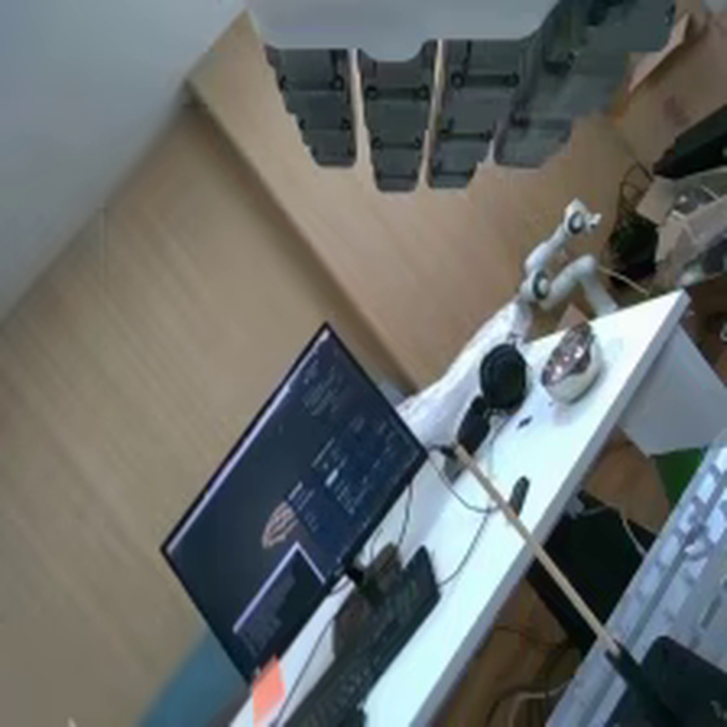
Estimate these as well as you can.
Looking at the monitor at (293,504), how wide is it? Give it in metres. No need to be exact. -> Roughly 0.33 metres.
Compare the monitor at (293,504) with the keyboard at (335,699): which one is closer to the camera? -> The keyboard is the nearer one.
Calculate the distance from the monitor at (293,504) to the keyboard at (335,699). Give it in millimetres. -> Around 310 millimetres.
